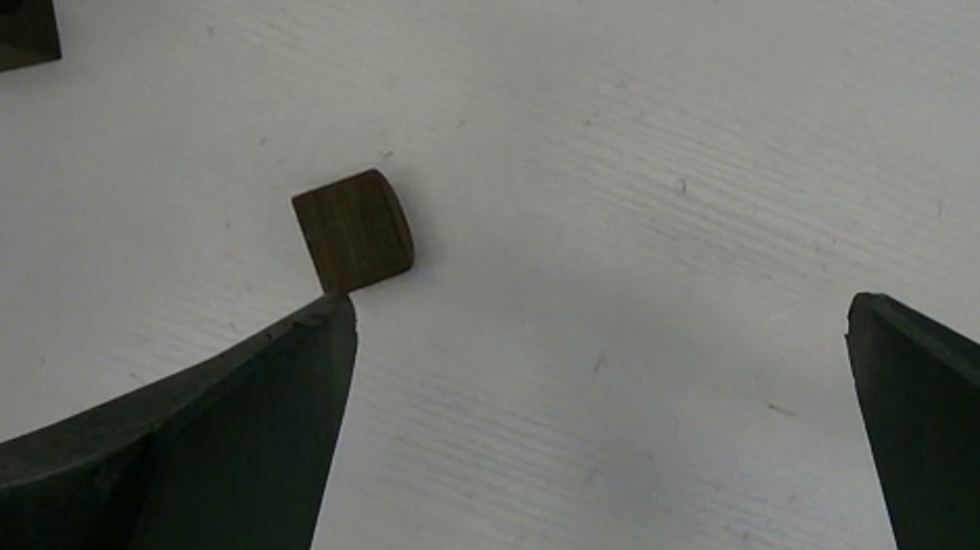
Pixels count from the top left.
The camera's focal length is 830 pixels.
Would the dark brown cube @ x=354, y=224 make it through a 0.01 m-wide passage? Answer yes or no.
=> No.
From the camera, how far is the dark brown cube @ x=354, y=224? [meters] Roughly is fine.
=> Approx. 0.26 m.
